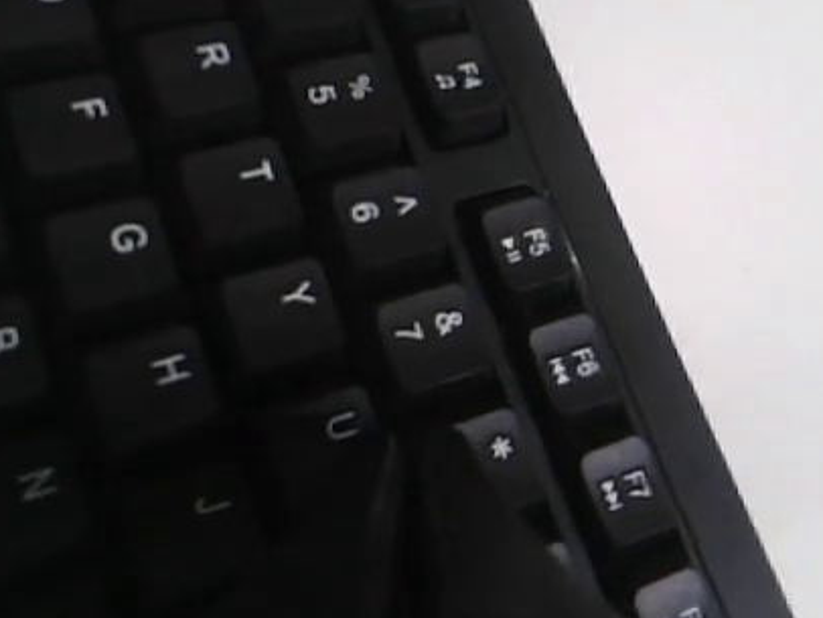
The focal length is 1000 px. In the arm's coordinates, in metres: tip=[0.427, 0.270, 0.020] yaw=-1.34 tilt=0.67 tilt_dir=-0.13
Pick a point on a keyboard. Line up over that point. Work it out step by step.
Keyboard: at (116, 134)
Where the gripper would land: (382, 554)
Gap right in the image ≈ -0.037 m
Gap up in the image ≈ 0.055 m
Image right, in the arm's axes = (cos(yaw), sin(yaw)) = (cos(-1.34), sin(-1.34)) = (0.229, -0.973)
Image up, in the arm's axes = (-sin(yaw), cos(yaw)) = (0.973, 0.229)
Move = gap right × image right + gap up × image up = -0.037 × (0.229, -0.973) + 0.055 × (0.973, 0.229) = (0.045, 0.049) m
Target = tip + move = (0.427, 0.270) + (0.045, 0.049) = (0.472, 0.319) m
Length of the move = √(0.045² + 0.049²) = 0.067 m
Already lined up (within 0.02 m)? 0.067 ≥ 0.02, so no
